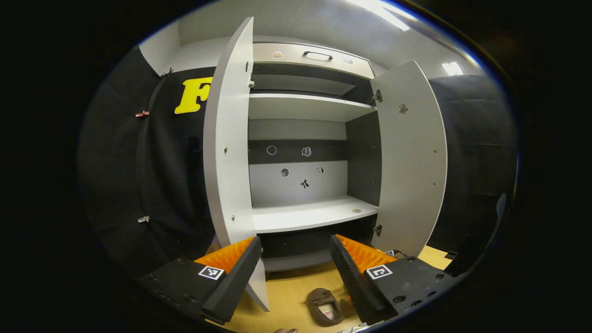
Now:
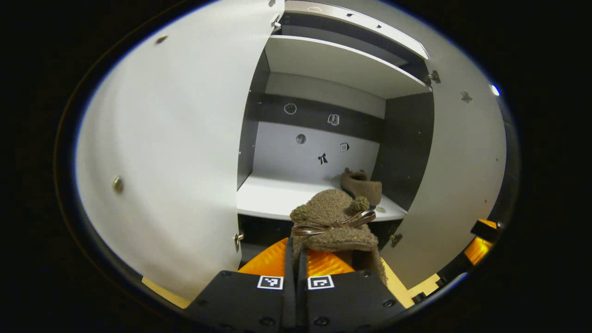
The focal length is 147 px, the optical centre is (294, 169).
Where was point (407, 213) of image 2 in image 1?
[378, 208]
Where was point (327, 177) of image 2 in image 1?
[312, 196]
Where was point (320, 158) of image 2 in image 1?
[302, 184]
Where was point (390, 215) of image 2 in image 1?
[365, 213]
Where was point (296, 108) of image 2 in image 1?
[276, 148]
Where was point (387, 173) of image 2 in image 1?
[357, 183]
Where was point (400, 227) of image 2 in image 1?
[378, 220]
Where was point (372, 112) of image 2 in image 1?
[335, 137]
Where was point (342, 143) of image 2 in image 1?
[317, 168]
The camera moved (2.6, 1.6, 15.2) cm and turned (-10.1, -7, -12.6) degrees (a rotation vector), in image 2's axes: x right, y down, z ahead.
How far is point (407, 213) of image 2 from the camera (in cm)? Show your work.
Match in image 1: (378, 208)
Lens distortion: too large to triangulate
Depth ≈ 30.9 cm
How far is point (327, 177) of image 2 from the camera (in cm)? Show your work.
Match in image 1: (312, 196)
Lens distortion: small
With the camera's turn undone = (312, 196) rotated by (10.1, 7, 12.6) degrees = (326, 175)
Shift in y = 175 - 177 = -2 px, too small to triangulate
Depth ≈ 54.3 cm
